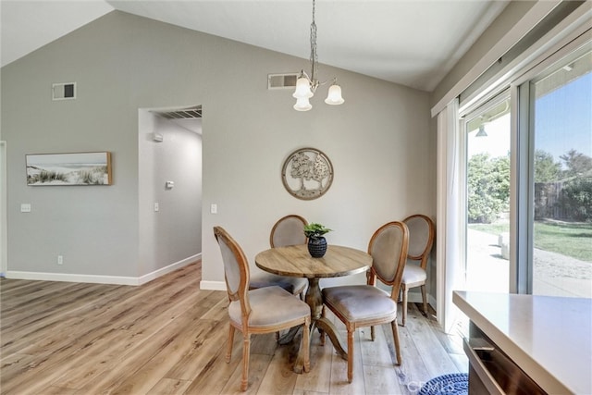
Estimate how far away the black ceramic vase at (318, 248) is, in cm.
215.6
